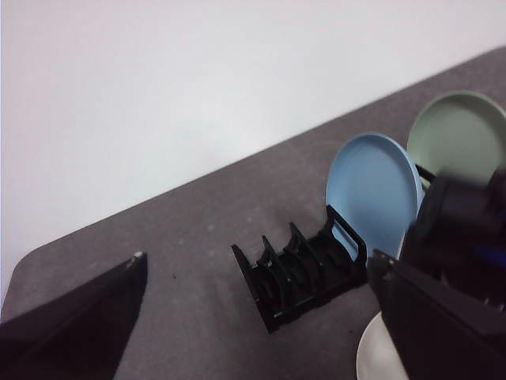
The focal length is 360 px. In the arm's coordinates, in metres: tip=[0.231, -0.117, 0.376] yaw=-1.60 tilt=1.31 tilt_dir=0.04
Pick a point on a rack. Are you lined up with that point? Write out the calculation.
Rack: at (296, 273)
Spot straight below the gripper: below the image
Error right in the image: about -0.029 m
Error up in the image: about 0.290 m
Image right, in the arm's axes = (cos(yaw), sin(yaw)) = (cos(-1.60), sin(-1.60)) = (-0.029, -1.000)
Image up, in the arm's axes = (-sin(yaw), cos(yaw)) = (1.000, -0.029)
Move = error right * image right + error up * image up = -0.029 * (-0.029, -1.000) + 0.290 * (1.000, -0.029) = (0.291, 0.021) m
Target = tip + move = (0.231, -0.117) + (0.291, 0.021) = (0.522, -0.096) m
Distance to move = sqrt(0.291^2 + 0.021^2) = 0.292 m
Lined up (within 0.02 m)? 0.292 >= 0.02, so no
